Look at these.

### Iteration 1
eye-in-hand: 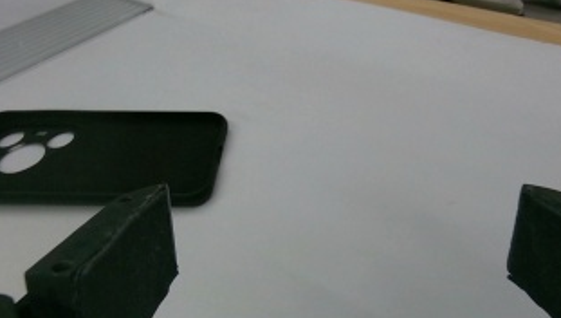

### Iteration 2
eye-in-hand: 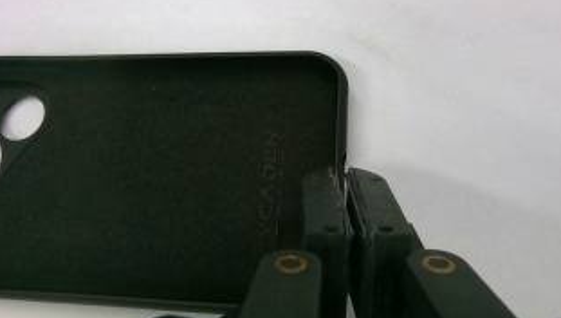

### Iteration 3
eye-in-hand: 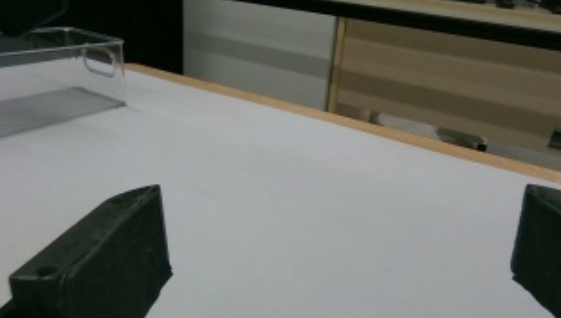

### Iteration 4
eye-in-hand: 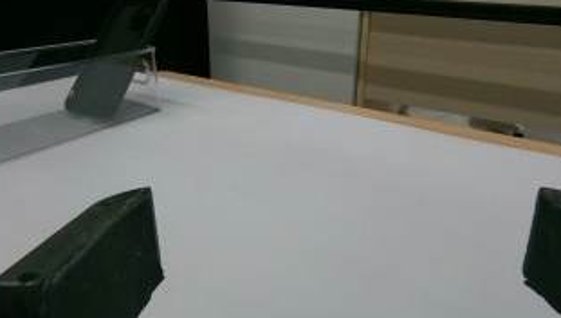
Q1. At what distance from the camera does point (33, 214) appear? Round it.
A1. The camera is 28 centimetres from point (33, 214).

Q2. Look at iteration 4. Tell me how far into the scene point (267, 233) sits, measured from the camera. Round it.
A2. Around 26 centimetres.

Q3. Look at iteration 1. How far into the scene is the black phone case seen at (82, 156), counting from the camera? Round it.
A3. Roughly 26 centimetres from the viewpoint.

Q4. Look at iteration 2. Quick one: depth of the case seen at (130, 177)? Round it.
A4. It's roughly 13 centimetres from the lens.

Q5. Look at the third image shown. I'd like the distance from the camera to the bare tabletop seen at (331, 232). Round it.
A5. It's about 27 centimetres away.

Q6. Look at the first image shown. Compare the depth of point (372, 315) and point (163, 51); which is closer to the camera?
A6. Point (372, 315) is closer to the camera.

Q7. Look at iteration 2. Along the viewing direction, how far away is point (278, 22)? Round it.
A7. I'd estimate 14 centimetres.

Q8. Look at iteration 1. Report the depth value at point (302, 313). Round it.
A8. I'd say 17 centimetres.

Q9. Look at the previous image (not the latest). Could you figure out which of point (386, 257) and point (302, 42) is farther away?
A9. point (302, 42)

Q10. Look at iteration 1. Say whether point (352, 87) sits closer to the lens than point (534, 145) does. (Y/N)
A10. N

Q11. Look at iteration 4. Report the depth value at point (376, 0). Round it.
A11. The camera is 109 centimetres from point (376, 0).

